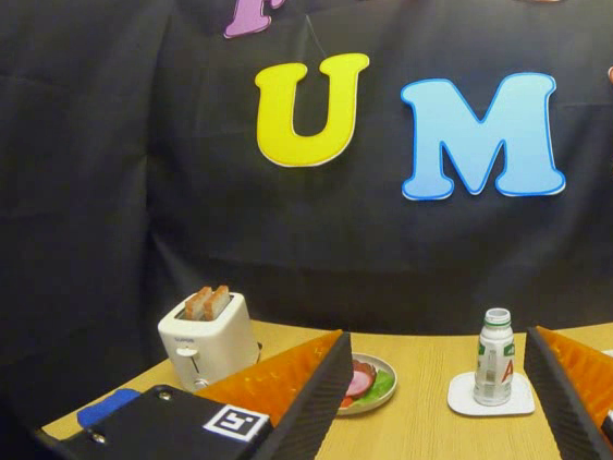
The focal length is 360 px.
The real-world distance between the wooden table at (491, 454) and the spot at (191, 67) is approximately 129.6 centimeters.
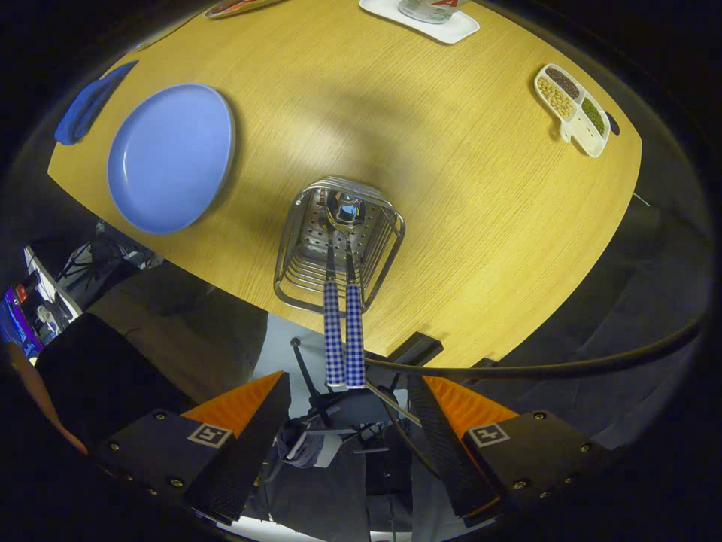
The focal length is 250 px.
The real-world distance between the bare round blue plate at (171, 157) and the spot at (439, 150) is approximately 29.2 centimeters.
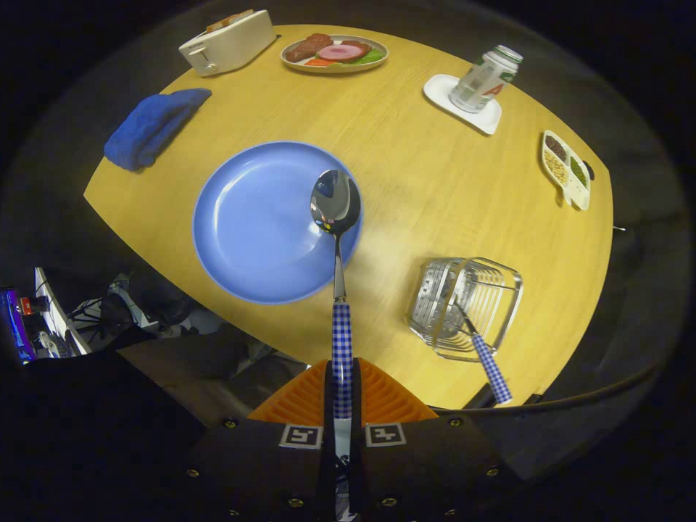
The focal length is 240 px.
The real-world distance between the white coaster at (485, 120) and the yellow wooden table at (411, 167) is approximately 18.5 centimeters.
